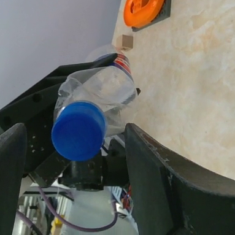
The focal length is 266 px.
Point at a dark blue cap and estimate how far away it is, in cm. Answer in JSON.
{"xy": [78, 131], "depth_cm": 15.0}
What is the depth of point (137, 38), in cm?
62.6
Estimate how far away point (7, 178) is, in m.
0.105
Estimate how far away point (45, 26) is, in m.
0.746
